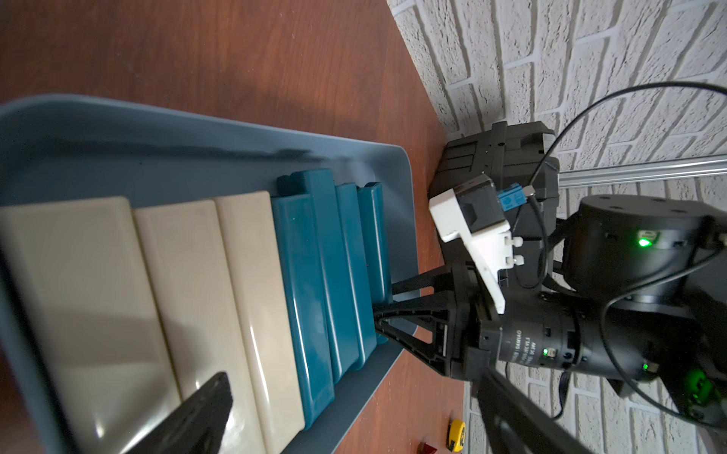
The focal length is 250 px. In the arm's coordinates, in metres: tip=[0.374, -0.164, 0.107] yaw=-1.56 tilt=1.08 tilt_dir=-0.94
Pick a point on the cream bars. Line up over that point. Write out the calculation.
Cream bars: at (157, 275)
Going straight down, the gripper lands at: (263, 344)
Gap right in the picture ≈ -0.046 m
Gap up in the picture ≈ 0.035 m
Picture right, in the arm's axes = (cos(yaw), sin(yaw)) = (cos(-1.56), sin(-1.56)) = (0.011, -1.000)
Picture up, in the arm's axes = (-sin(yaw), cos(yaw)) = (1.000, 0.011)
Move = gap right * picture right + gap up * picture up = -0.046 * (0.011, -1.000) + 0.035 * (1.000, 0.011) = (0.034, 0.046) m
Target = tip + move = (0.374, -0.164) + (0.034, 0.046) = (0.408, -0.118) m
Length of the move = sqrt(0.034^2 + 0.046^2) = 0.057 m
Lined up to begin with (within 0.02 m)? 0.057 >= 0.02, so no
